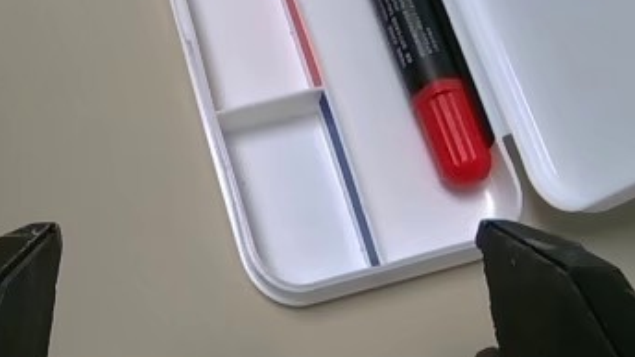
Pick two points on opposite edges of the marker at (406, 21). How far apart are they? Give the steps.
True span: about 1.7 cm
Endpoints: (385, 30), (435, 11)
Apparent span = sqrt((435 - 385)^2 + (30 - 11)^2) = 53 px
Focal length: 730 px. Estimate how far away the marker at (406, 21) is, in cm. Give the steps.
Distance from the camera = focal length * true span / apparent span = 730 * 1.7 / 53 = 23.4 cm
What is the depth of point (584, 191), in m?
0.206
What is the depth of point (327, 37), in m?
0.246
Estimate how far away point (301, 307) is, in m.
0.223
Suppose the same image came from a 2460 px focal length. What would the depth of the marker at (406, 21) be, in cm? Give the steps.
Distance from the camera = focal length * true span / apparent span = 2460 * 1.7 / 53 = 78.9 cm
